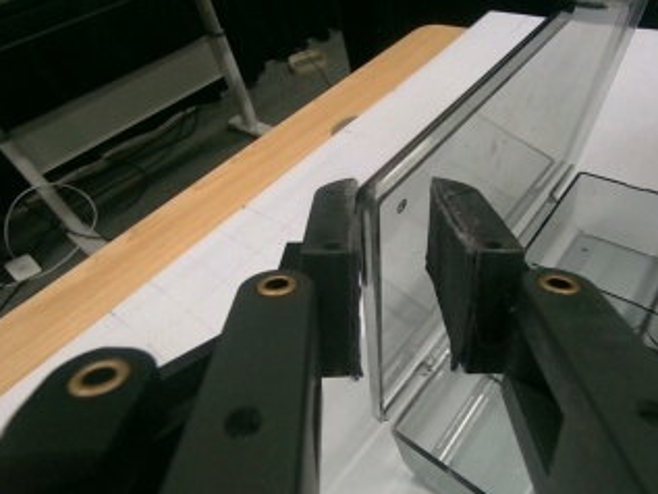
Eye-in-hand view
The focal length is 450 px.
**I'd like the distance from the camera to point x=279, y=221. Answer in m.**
I'd estimate 0.346 m.

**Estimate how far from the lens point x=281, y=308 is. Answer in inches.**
About 2.8 in from the camera.

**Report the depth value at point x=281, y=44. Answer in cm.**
Point x=281, y=44 sits about 214.6 cm away.

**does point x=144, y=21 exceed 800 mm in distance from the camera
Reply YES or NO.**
YES.

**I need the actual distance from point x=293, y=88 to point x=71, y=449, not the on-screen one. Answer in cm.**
It's about 214.2 cm.

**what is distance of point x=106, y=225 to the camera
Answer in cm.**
Around 162.3 cm.

